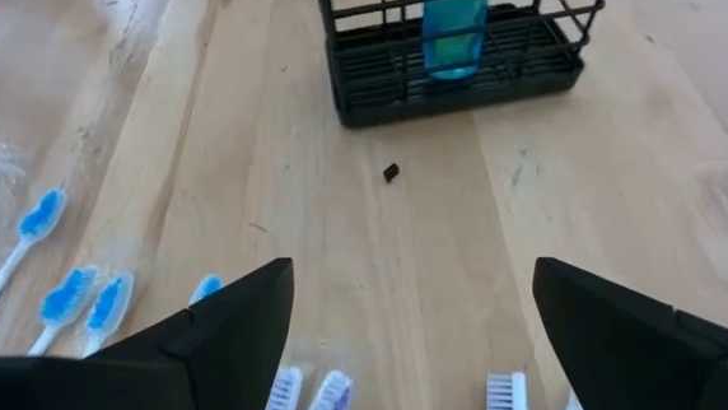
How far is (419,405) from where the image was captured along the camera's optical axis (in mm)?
174

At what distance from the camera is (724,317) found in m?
0.180

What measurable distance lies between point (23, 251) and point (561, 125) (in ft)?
1.053

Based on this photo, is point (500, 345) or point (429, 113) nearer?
point (500, 345)

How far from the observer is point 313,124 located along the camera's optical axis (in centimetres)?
26.7

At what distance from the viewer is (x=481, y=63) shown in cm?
23.6

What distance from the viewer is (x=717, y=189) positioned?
0.213 m

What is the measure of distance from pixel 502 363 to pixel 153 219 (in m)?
0.202

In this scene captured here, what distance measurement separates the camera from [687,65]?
0.262 m

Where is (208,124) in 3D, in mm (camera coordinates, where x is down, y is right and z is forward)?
(-54, -105, 276)

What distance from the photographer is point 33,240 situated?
0.232 meters

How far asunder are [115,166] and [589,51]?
32.8cm

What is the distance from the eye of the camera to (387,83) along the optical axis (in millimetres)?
257

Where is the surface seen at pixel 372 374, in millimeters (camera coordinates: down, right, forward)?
(76, 4, 182)

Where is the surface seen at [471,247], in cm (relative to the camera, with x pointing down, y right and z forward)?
(2.2, 5.6, 21.0)

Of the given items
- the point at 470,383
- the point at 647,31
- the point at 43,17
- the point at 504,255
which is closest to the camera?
the point at 470,383

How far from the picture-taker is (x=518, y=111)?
0.255 meters

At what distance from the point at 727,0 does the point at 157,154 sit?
1.379 feet

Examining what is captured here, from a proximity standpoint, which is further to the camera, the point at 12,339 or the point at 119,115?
the point at 119,115

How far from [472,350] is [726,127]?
0.671 ft

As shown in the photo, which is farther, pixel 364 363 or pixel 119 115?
pixel 119 115

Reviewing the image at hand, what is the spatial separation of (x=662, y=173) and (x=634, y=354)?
0.198 m

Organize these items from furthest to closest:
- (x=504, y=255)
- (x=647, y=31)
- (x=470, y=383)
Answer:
(x=647, y=31), (x=504, y=255), (x=470, y=383)
